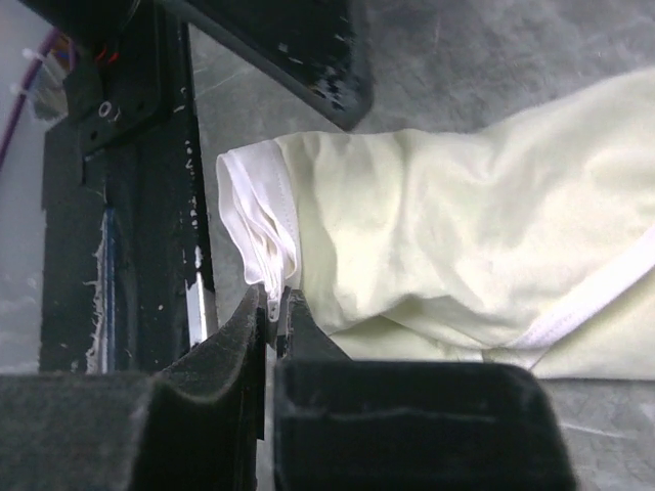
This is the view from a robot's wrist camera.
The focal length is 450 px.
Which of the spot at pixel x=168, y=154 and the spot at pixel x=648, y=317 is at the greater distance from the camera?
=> The spot at pixel x=168, y=154
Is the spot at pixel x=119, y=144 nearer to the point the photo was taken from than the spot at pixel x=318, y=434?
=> No
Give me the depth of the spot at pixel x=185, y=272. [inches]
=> 8.4 inches
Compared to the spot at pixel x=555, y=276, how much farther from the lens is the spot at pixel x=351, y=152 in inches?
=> 1.2 inches
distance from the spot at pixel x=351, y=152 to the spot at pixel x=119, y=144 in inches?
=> 6.6 inches
